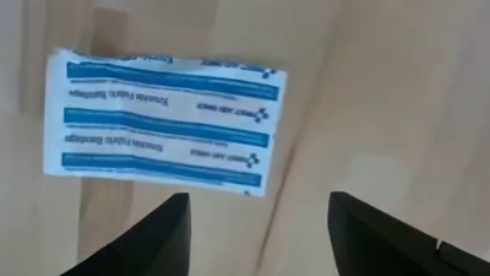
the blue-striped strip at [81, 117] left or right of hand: left
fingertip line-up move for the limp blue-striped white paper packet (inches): 1.4 to the left, 0.4 up
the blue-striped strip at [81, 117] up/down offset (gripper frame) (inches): 0.5 up
